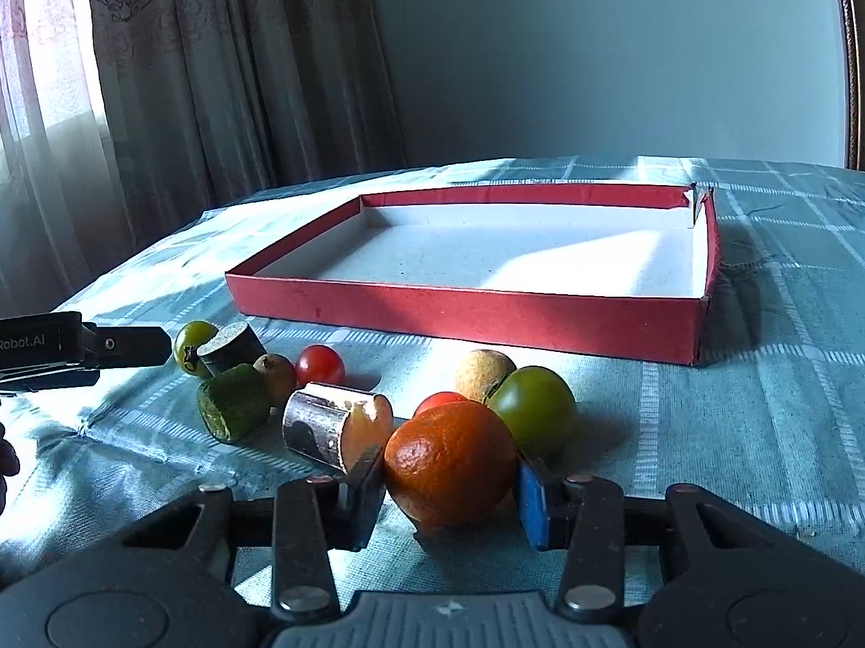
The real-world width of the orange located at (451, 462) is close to 3.5cm.
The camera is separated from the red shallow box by 31.0cm.
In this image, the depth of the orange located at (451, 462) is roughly 11.8cm.
